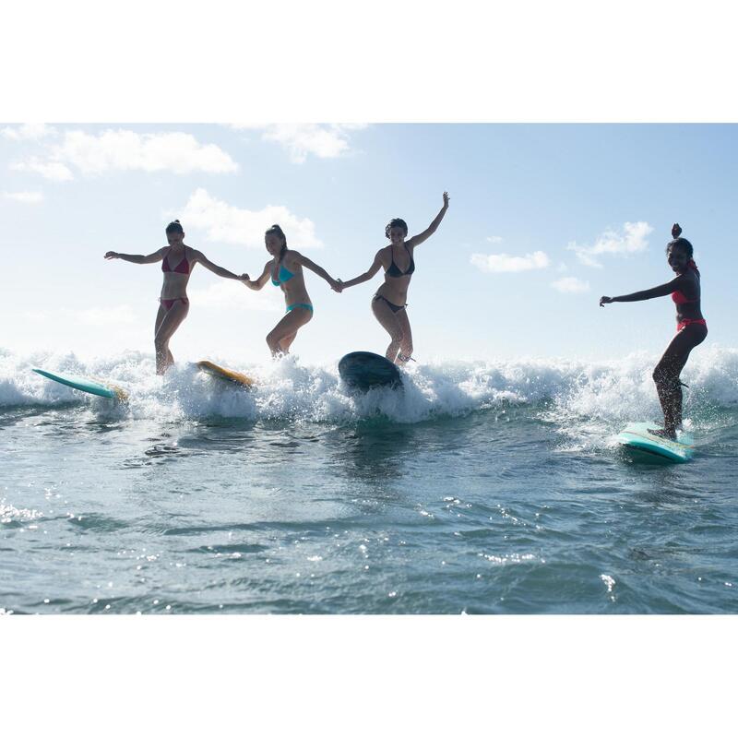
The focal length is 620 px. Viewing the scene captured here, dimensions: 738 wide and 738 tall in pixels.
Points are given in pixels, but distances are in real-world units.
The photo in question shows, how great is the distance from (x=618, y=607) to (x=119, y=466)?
14.6 ft

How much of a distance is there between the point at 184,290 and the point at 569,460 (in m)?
5.98

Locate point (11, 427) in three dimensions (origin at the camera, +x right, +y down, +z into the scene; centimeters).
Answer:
(-459, 75, 800)

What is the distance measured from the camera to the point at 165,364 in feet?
30.7

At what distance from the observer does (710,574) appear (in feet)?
10.9

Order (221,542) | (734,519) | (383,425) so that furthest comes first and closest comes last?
(383,425) → (734,519) → (221,542)

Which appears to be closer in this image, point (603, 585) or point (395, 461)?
point (603, 585)

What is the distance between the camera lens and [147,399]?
8.81m

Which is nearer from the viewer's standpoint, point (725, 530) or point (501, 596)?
point (501, 596)

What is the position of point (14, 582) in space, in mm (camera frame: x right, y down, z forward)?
(-1721, 1036, 3021)

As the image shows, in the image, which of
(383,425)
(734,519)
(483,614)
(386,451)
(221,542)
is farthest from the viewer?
(383,425)

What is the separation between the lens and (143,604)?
9.28 feet

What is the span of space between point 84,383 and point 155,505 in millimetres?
4916

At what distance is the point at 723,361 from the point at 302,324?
6.69 meters

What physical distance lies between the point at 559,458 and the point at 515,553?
310cm

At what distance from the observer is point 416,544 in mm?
3623

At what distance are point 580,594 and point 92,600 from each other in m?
2.30

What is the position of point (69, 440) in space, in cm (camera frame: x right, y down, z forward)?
(-341, 82, 710)

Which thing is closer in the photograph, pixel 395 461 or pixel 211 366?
pixel 395 461

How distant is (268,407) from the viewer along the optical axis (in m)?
8.63

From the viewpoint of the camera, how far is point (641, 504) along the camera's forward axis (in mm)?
4652

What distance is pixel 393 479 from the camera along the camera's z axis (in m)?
5.40

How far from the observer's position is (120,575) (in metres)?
3.13
